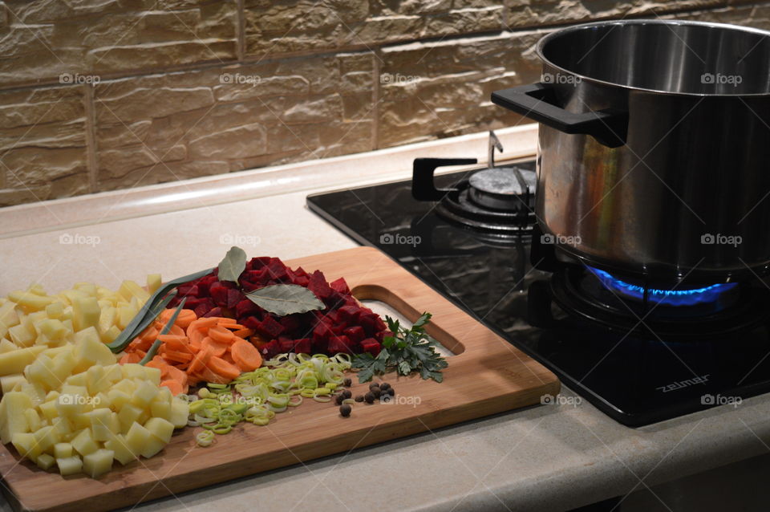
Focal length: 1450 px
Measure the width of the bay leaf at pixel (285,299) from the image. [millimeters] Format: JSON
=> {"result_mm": 25}
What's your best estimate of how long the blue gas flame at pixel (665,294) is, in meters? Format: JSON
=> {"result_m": 0.120}
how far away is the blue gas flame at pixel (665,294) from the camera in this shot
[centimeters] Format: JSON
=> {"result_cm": 120.1}
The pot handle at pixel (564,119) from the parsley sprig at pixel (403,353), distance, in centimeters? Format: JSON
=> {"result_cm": 21.8}
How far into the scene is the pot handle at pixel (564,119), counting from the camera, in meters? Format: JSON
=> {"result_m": 1.103}
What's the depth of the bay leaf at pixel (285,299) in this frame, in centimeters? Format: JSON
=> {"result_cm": 115.4}
